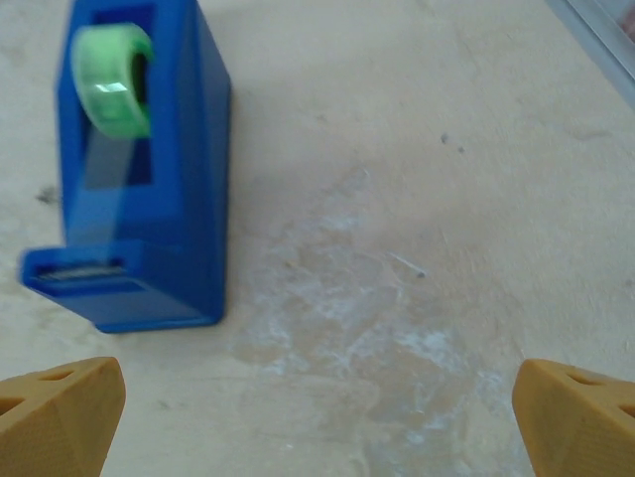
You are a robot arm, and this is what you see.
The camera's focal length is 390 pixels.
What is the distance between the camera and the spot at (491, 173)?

Depth: 20.5 cm.

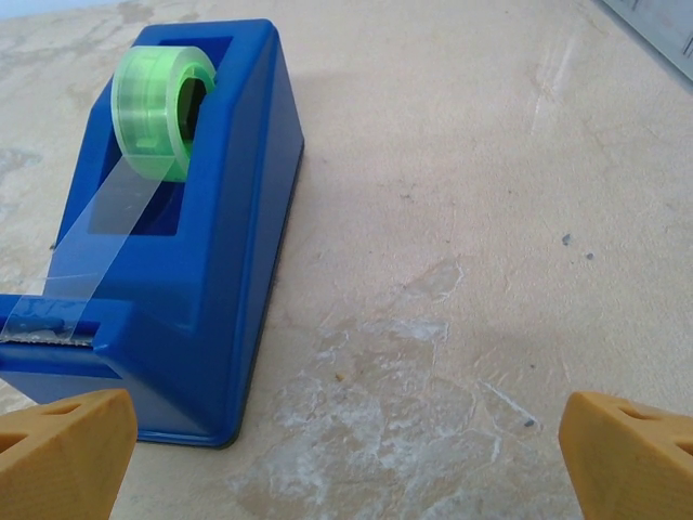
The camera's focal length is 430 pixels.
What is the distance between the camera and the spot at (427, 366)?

Depth: 15.1 cm.

